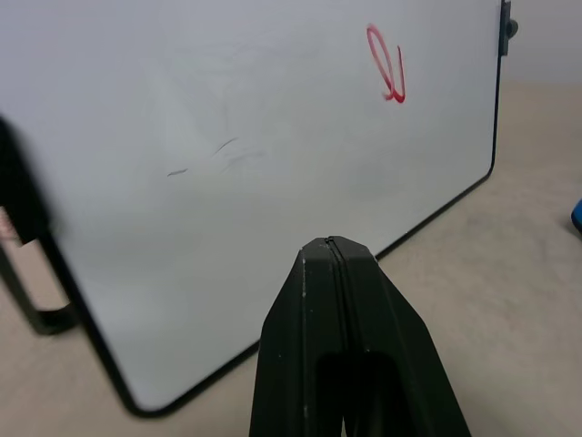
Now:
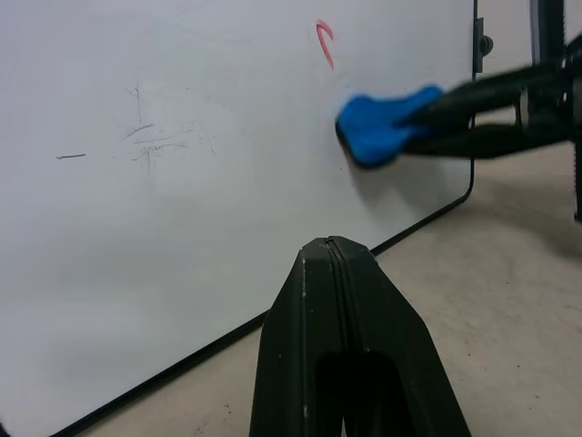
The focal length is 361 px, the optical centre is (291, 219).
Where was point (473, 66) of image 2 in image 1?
[499, 49]
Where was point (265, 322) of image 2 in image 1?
on the gripper
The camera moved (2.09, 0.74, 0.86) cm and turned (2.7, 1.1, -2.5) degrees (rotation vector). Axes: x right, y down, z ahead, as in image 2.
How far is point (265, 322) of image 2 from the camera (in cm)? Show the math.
Same point in image 1: it moves with the camera, so can't triangulate
Depth by eye: about 7.3 cm
